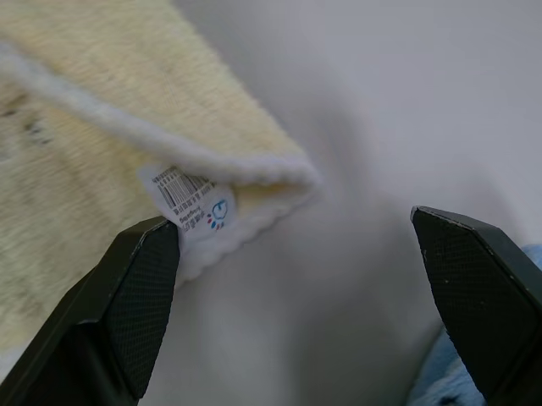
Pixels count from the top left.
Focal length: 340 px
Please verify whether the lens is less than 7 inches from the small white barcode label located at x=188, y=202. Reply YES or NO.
YES
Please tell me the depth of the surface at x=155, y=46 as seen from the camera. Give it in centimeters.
The depth is 11.1 centimeters.
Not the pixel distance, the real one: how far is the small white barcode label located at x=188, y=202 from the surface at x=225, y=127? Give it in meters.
Around 0.026 meters.
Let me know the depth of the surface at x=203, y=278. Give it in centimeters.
About 10.6 centimeters from the camera.
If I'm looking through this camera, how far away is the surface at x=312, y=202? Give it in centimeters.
Looks like 12.1 centimeters.
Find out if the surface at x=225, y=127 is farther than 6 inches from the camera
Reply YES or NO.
NO
